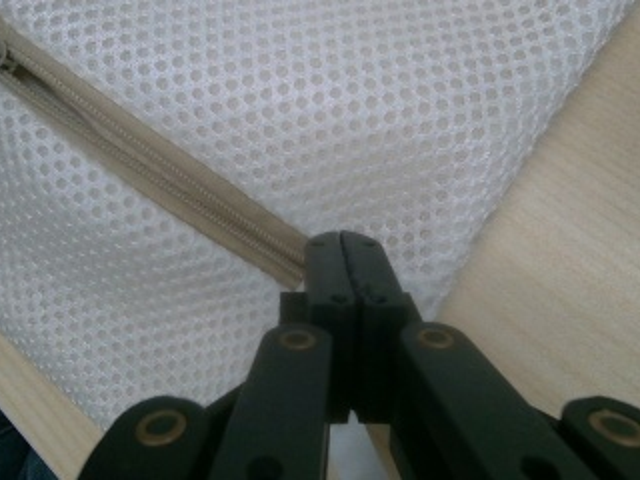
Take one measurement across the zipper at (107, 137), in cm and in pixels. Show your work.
Physical span ≈ 1.5 cm
Opposite edges: (96, 155), (127, 110)
Span in the image = √((127 − 96)² + (155 − 110)²) = 55 px
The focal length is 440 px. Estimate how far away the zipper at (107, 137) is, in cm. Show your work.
Depth = focal length × physical span / span in the image = 440 × 1.5 / 55 = 12.0 cm
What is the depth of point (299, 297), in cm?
8.4
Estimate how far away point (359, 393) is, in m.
0.075
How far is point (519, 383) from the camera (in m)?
0.105
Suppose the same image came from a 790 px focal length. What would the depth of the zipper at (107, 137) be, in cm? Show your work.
Depth = focal length × physical span / span in the image = 790 × 1.5 / 55 = 21.5 cm
